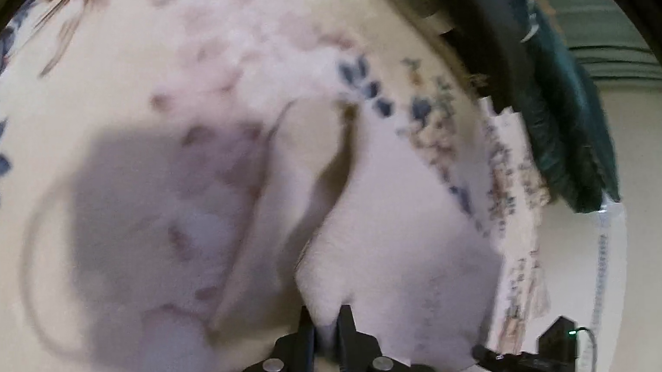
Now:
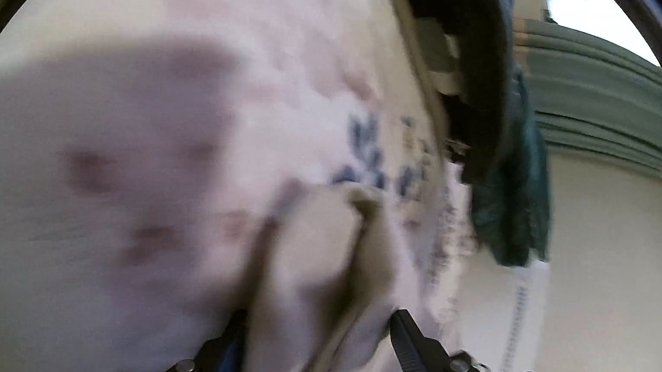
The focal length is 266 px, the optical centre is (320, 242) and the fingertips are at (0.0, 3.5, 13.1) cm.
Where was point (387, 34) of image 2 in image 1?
[363, 0]
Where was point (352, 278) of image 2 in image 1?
[348, 161]
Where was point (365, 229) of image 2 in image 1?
[351, 126]
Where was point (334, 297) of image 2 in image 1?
[333, 174]
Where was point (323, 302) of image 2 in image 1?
[322, 176]
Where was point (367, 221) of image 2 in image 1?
[351, 120]
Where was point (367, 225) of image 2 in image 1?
[351, 123]
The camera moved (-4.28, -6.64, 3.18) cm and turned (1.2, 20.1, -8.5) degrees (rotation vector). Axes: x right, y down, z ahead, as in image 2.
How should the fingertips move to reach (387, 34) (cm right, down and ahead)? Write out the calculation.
Same point in image 1: (363, 0)
Lens distortion: too large to triangulate
Depth by eye ≈ 15.0 cm
Right of the camera ≈ 5.0 cm
Down from the camera ≈ -15.7 cm
From the fingertips = (right, down, depth) − fingertips = (5.0, -15.7, 15.0) − (0.0, 3.5, 13.1) = (5.0, -19.2, 1.9) cm
Would the fingertips close on that exact spot? no
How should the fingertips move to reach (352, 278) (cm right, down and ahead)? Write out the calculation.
Same point in image 1: (348, 161)
Lens distortion: small
Without the rotation = (348, 161) rotated by (-1.2, -20.1, 8.5) degrees = (265, 164)
Parallax in y = 164 − 278 = -114 px
Pixels from centre = 164 − 242 = -78 px
Depth = (focal length × move down − pixels from centre × move ahead) / parallax = (266 × (-6.64) − (-78) × 3.18) / (-114) = (-1766.24 − (-248.04)) / (-114) = -1518.2 / (-114) = 13.3 cm
Right of the camera = (x − centre x) × depth / focal length = (352 − 320) × 13.3 / 266 = 1.6 cm
Down from the camera = (y − centre y) × depth / focal length = (278 − 242) × 13.3 / 266 = 1.8 cm
From the fingertips = (right, down, depth) − fingertips = (1.6, 1.8, 13.3) − (0.0, 3.5, 13.1) = (1.6, -1.7, 0.2) cm
Would the fingertips close on that exact spot? maybe
